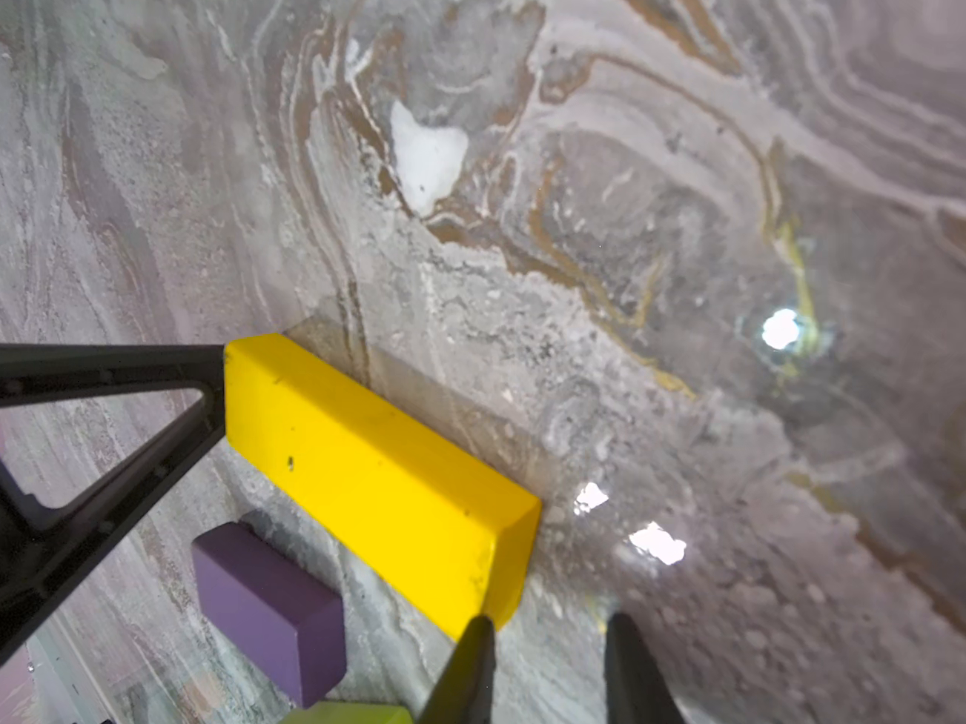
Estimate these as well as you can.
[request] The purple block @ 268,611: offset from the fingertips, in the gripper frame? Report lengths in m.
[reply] Left 0.081 m, down 0.038 m and forward 0.037 m.
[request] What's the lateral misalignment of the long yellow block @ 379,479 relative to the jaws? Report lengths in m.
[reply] Left 0.035 m.
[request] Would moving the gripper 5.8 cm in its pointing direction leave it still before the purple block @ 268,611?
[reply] Nope.
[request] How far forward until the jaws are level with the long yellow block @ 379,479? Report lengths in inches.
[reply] ~0.8 in.
